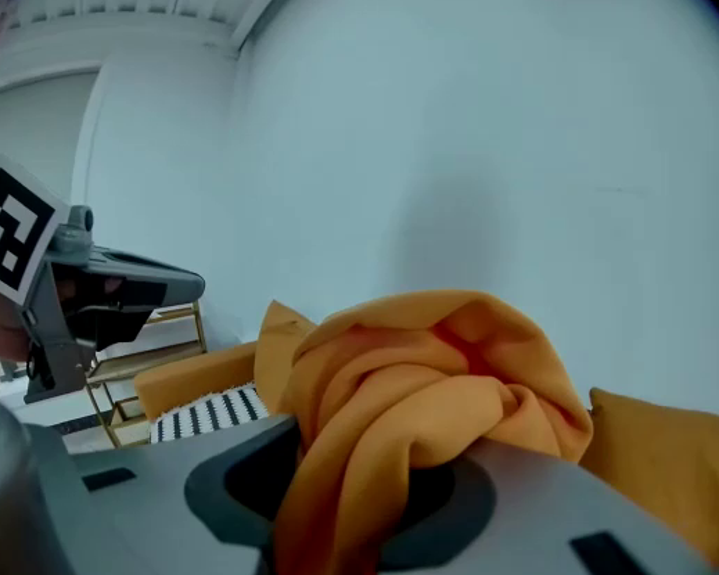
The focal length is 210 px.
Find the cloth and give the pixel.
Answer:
[413, 409]

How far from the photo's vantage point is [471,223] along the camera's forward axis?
1.247 feet

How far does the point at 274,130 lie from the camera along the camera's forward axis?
818 mm

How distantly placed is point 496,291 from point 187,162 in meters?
1.649

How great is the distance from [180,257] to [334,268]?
3.610 feet

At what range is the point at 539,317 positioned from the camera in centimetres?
30.6

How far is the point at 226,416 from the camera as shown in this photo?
53.0cm

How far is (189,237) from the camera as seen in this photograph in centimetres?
105.2

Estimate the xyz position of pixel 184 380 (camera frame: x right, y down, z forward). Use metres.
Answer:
(-0.645, 0.333, 0.580)

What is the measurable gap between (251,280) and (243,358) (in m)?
0.367

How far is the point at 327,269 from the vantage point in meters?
0.635

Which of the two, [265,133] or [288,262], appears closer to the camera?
[288,262]

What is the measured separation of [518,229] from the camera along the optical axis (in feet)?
1.061

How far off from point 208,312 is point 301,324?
972 millimetres

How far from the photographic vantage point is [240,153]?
1.013 metres

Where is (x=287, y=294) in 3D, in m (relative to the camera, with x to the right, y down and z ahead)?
(-0.272, 0.024, 0.761)

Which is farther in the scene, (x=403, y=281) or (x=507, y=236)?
(x=403, y=281)

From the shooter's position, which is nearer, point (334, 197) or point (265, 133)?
point (334, 197)
